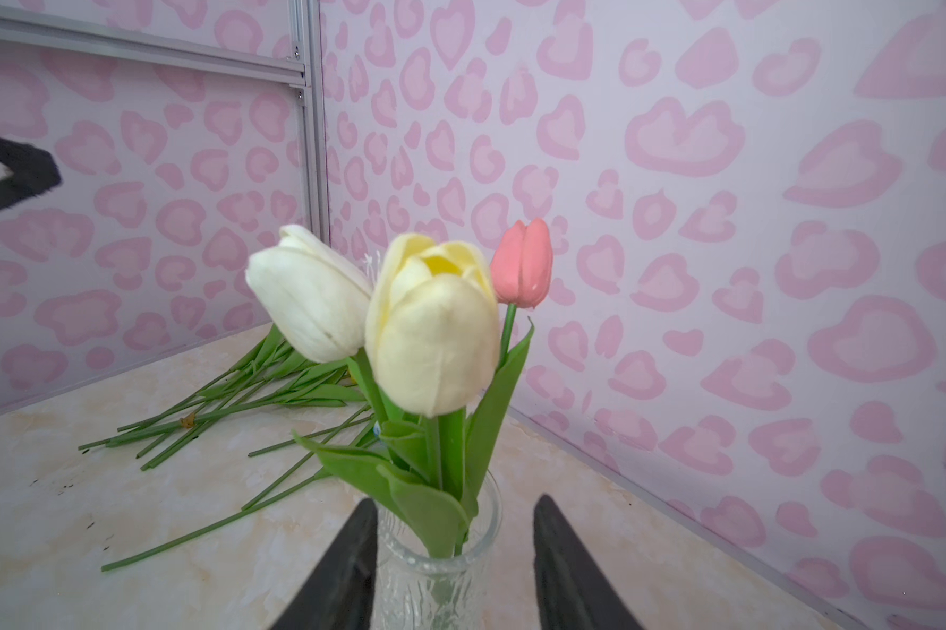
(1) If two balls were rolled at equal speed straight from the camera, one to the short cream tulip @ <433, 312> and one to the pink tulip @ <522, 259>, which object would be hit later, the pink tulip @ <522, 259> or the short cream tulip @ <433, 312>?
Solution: the pink tulip
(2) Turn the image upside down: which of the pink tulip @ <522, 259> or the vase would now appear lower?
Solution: the pink tulip
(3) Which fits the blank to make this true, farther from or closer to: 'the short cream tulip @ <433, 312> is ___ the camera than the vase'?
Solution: closer to
